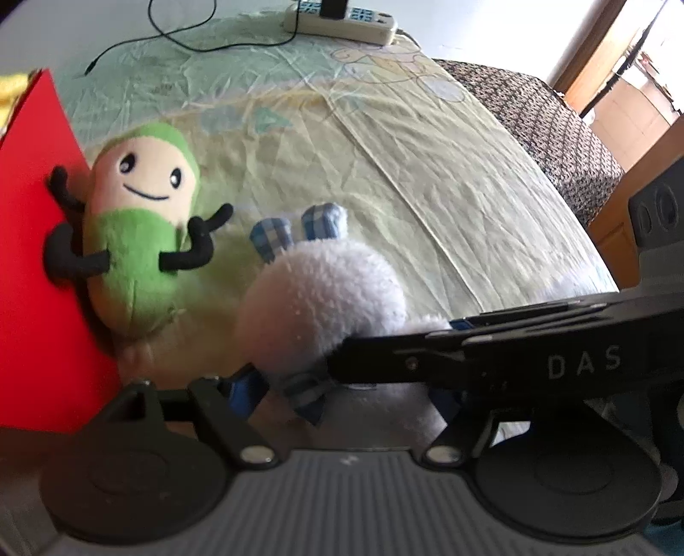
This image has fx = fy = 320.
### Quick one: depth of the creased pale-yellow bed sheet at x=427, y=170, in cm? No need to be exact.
Approximately 26 cm

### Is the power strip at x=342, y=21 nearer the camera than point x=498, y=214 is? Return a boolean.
False

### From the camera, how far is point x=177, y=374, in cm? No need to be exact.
Approximately 16 cm

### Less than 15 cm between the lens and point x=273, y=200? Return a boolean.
False

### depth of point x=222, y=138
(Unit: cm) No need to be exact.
Approximately 24 cm

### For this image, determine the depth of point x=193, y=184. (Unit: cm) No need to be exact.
Approximately 17 cm

